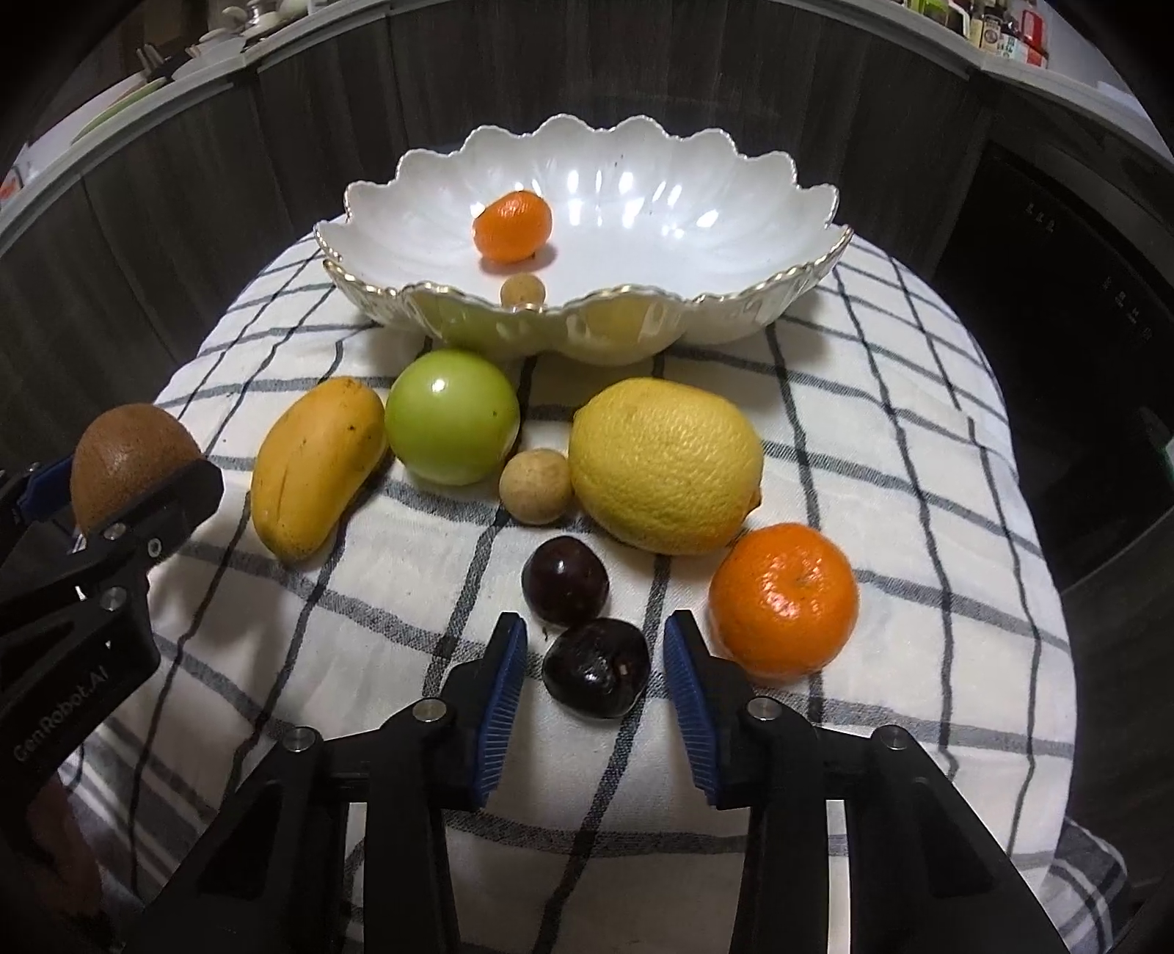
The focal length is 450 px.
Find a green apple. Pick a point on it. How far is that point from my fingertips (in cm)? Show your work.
Where the fingertips would meet: pixel (597, 629), depth: about 12.9 cm
Green apple: pixel (452, 416), depth: about 13.9 cm
Forward = object depth - fingertip depth = 13.9 - 12.9 = 1.0 cm
Right of the fingertips: about -4.6 cm
Down from the fingertips: about -6.5 cm
Total distance = sqrt(forward^2 + right^2 + down^2) = sqrt(1.0^2 + (-4.6)^2 + (-6.5)^2) = 8.0 cm
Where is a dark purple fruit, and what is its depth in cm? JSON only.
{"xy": [596, 665], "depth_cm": 11.4}
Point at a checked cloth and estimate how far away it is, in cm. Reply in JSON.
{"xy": [880, 411], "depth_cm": 19.2}
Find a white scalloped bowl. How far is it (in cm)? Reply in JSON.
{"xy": [734, 219], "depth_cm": 25.0}
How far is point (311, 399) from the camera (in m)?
0.149
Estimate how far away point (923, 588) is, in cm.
14.3
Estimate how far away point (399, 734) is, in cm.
6.6
